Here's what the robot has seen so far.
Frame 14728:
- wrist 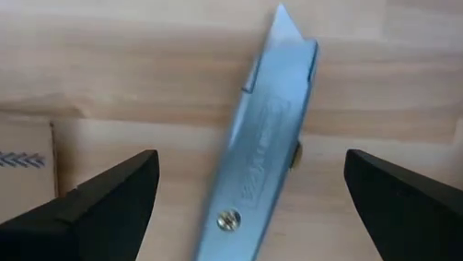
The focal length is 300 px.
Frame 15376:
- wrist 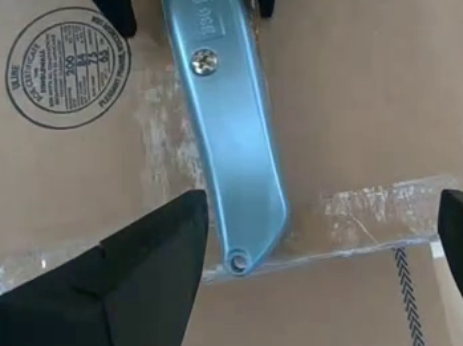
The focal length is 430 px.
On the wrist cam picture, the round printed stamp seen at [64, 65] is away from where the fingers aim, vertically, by 0.9 inches up.
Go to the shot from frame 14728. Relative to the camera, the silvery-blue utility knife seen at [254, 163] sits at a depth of 4.9 inches.
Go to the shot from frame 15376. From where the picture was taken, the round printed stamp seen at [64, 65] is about 6.5 inches away.
